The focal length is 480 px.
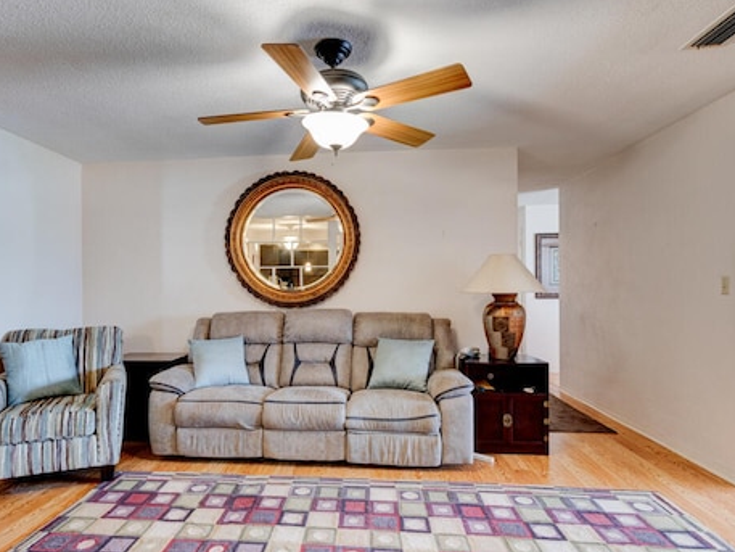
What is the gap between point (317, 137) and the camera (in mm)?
2224

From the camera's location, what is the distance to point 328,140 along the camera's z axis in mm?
2219

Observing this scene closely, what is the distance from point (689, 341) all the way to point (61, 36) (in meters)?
4.16

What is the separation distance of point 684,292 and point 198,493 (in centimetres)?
349

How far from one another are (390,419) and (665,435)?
217 centimetres

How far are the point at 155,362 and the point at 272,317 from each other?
974mm

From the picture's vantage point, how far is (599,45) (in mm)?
2374

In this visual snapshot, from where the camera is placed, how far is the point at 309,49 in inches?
89.2

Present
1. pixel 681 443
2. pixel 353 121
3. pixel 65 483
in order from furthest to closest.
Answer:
pixel 681 443 → pixel 65 483 → pixel 353 121

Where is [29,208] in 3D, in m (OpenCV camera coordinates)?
(-2.70, -0.54, 3.59)

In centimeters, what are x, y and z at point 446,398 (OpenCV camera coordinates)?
(50, 80, 317)

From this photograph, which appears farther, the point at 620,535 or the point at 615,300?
the point at 615,300

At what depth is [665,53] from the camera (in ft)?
8.16

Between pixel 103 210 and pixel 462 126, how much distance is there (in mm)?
3259

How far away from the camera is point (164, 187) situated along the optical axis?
167 inches

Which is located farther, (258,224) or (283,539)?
(258,224)

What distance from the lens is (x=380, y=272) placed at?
164 inches

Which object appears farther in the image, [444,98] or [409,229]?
[409,229]

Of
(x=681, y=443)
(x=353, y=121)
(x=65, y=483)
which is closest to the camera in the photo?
(x=353, y=121)

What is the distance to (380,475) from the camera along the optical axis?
9.89ft

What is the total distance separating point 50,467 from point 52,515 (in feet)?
1.16

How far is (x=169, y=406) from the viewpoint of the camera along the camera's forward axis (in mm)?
3167

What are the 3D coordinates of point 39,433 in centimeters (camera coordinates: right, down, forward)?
(-189, 91, 259)
